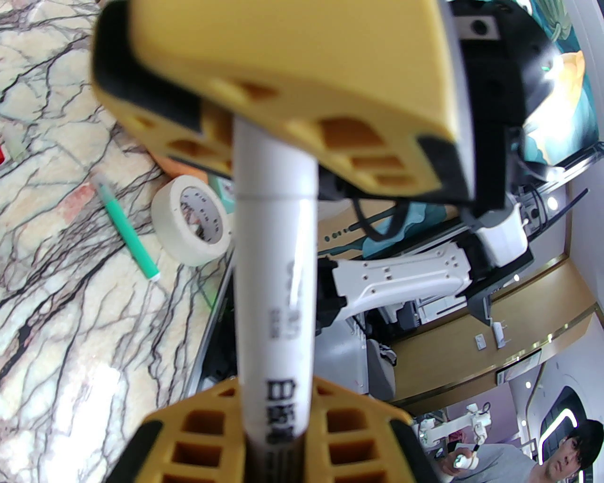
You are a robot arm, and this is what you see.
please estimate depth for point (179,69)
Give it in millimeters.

About 30 millimeters from the camera.

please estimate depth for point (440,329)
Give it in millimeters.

About 2906 millimeters from the camera.

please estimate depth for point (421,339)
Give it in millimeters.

About 2967 millimeters from the camera.

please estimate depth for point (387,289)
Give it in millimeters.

About 347 millimeters from the camera.

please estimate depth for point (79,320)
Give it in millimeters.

About 224 millimeters from the camera.

